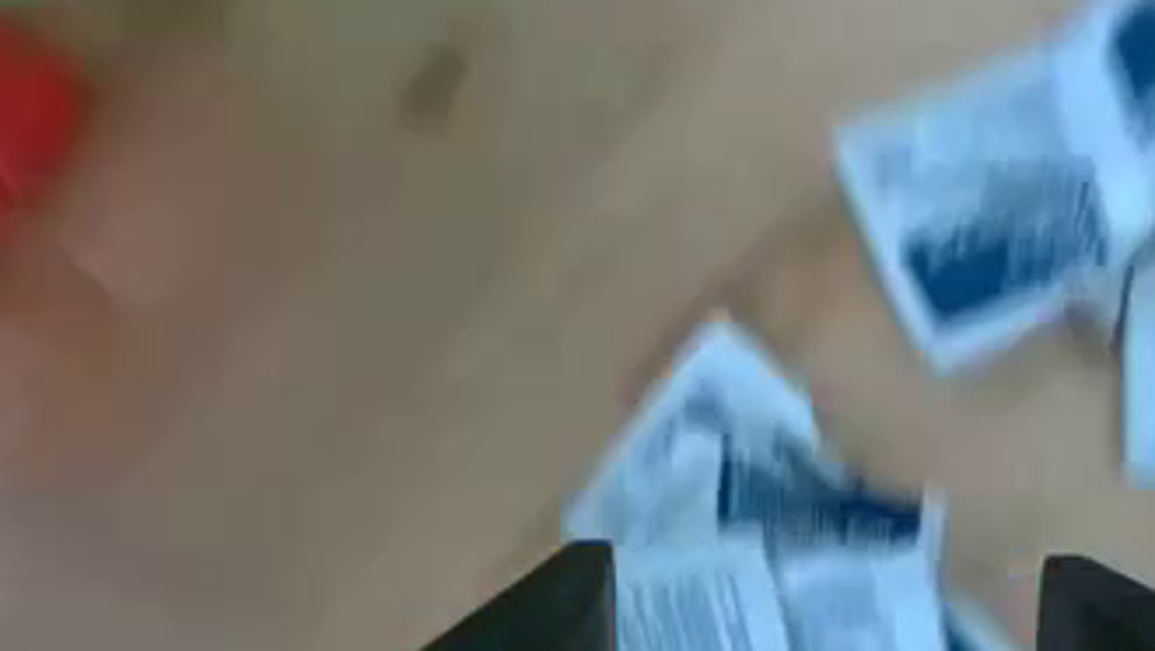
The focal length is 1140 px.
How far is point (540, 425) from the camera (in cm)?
21.4
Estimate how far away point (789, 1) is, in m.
0.205
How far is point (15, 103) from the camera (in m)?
0.187
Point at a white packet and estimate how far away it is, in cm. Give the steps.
Location: (995, 218)
Edges: (944, 84), (1060, 315)
Size in the image = √((1060 - 944)² + (315 - 84)²) = 258 px
True size ≈ 4.7 cm
Distance from the camera = focal length × true size / size in the image = 1140 × 4.7 / 258 = 20.8 cm
